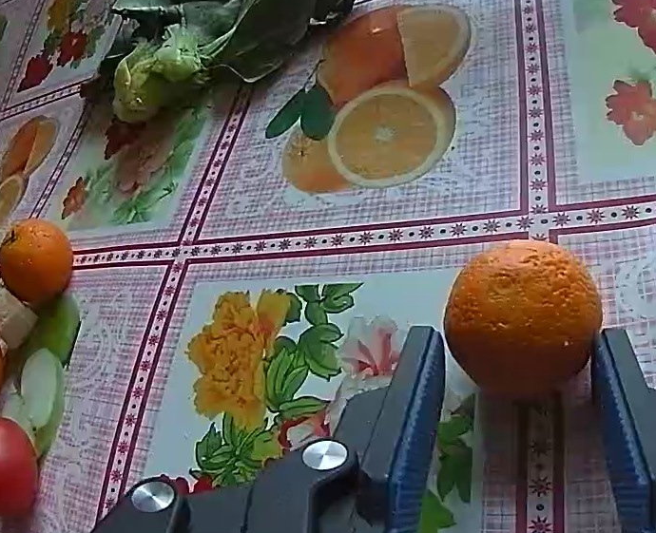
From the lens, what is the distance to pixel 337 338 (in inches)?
6.26

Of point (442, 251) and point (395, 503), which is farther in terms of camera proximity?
point (442, 251)

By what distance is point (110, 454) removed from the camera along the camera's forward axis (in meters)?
0.172

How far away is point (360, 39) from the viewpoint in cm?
22.4

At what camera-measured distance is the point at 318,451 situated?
0.286ft

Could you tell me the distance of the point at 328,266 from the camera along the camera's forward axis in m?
0.174

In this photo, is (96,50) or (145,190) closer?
(145,190)

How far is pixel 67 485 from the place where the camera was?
0.571 feet

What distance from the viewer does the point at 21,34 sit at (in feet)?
1.308

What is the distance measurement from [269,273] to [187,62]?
122 millimetres

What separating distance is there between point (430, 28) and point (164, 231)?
5.04 inches

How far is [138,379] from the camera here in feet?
0.606

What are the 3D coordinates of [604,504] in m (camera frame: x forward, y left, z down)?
(0.105, -0.053, 0.051)

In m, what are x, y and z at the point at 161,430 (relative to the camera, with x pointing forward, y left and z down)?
(0.169, 0.053, 0.049)

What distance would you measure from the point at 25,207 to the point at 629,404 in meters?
0.304

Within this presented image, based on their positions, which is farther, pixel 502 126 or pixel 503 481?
pixel 502 126

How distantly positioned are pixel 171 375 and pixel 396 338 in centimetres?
7.6

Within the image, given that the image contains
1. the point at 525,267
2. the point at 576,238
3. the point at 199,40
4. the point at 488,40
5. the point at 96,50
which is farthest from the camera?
the point at 96,50

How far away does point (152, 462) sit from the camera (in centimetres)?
16.4

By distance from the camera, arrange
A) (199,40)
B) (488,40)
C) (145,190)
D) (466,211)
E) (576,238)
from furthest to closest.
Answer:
(199,40), (145,190), (488,40), (466,211), (576,238)

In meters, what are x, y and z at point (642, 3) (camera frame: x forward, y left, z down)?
(0.164, -0.104, -0.091)

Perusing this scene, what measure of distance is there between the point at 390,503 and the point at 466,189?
4.29 inches
